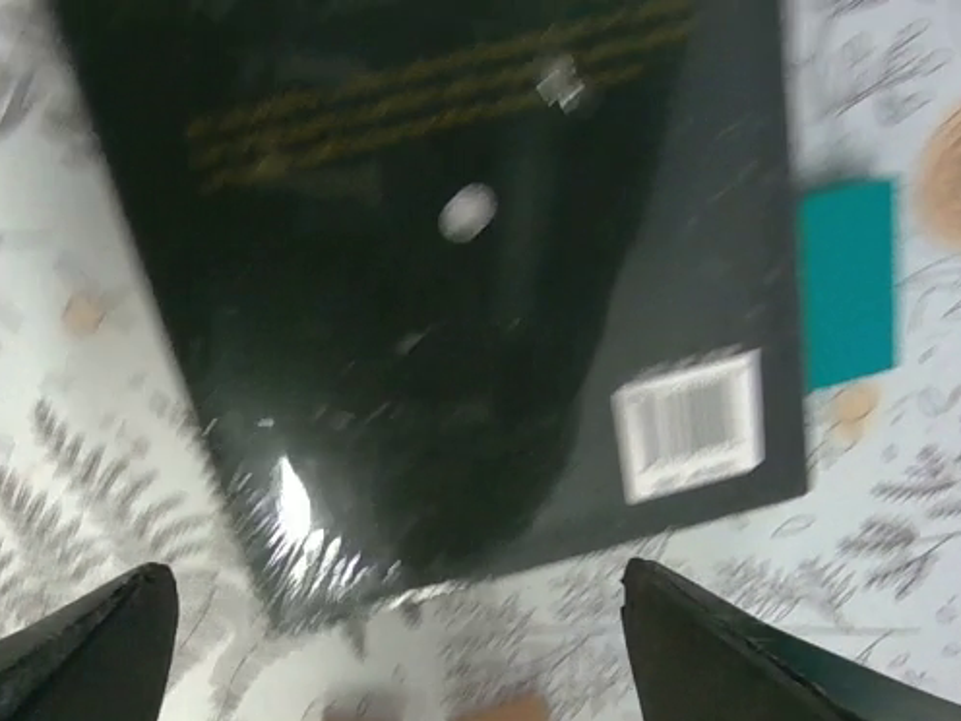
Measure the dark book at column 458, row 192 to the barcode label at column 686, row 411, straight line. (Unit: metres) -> 0.079
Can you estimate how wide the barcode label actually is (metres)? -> 0.037
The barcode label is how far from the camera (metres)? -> 0.208
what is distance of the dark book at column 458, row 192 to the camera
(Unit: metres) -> 0.182
